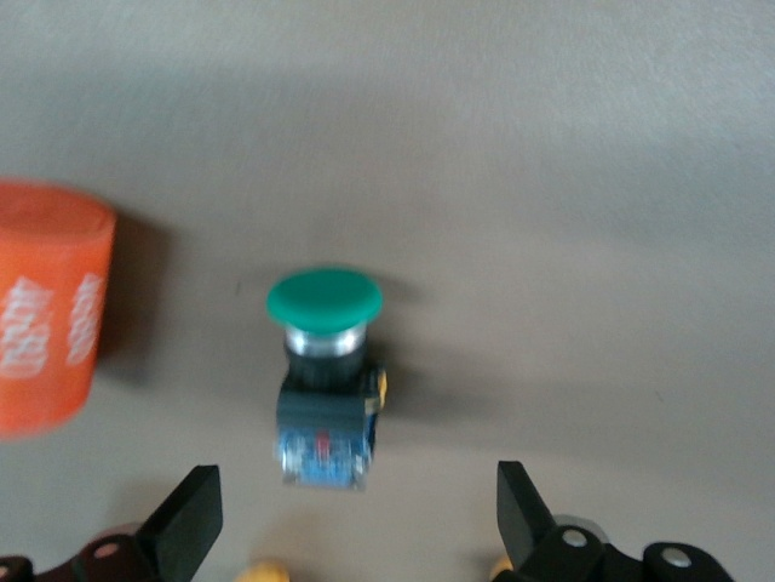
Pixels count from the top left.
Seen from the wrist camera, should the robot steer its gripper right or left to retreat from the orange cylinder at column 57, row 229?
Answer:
right
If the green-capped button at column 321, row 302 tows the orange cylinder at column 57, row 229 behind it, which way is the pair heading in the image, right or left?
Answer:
right
